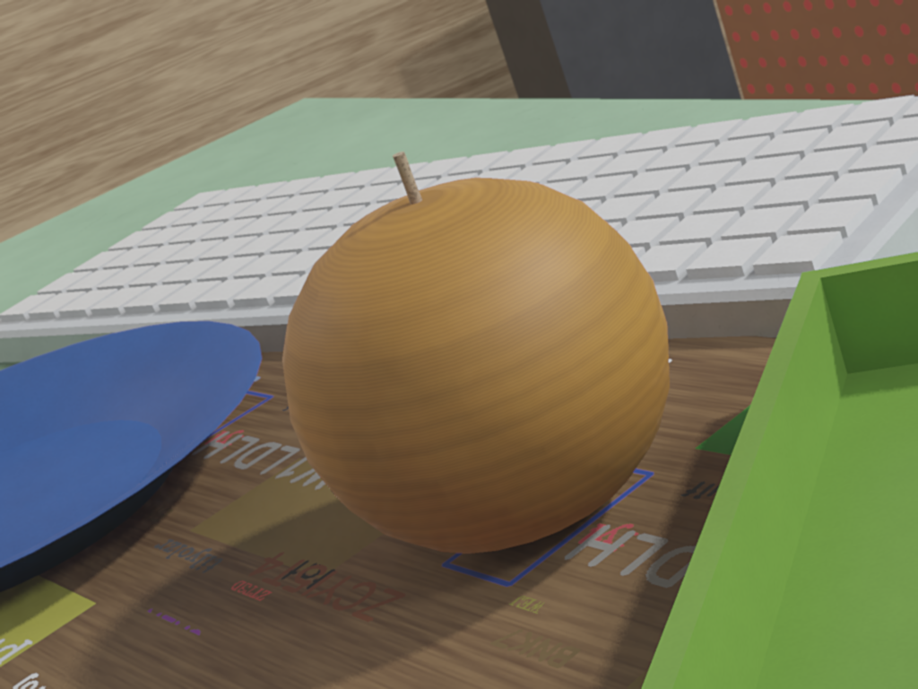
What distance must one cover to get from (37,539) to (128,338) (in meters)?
0.103

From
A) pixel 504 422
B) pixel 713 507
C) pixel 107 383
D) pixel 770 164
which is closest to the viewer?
pixel 713 507

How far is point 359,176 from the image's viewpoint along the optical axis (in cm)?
59.8

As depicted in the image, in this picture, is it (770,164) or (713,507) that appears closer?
(713,507)

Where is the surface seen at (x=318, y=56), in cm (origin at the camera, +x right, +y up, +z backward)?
(-27.8, 57.2, -313.8)

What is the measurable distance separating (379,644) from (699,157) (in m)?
0.222

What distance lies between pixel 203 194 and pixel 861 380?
38.9cm

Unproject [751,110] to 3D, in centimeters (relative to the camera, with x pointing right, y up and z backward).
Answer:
(10.4, 8.3, -56.2)

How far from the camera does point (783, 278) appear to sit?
375 mm

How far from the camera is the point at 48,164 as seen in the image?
301.3 centimetres

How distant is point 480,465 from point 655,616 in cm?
4.1

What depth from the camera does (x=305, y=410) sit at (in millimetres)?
304

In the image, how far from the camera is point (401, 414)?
0.288 meters

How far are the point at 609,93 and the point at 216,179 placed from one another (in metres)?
2.086

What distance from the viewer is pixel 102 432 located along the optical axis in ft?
1.523

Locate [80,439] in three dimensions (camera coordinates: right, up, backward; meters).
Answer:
(-0.111, -0.028, -0.466)

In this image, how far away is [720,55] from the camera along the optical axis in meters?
2.904

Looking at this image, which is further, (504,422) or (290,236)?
(290,236)

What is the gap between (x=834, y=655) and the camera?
25.1cm

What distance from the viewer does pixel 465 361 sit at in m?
0.284

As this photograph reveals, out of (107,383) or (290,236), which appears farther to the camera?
(290,236)

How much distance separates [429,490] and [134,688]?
0.082 m

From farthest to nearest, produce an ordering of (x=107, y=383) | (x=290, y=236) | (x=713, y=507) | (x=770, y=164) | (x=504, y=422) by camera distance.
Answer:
(x=290, y=236)
(x=107, y=383)
(x=770, y=164)
(x=504, y=422)
(x=713, y=507)
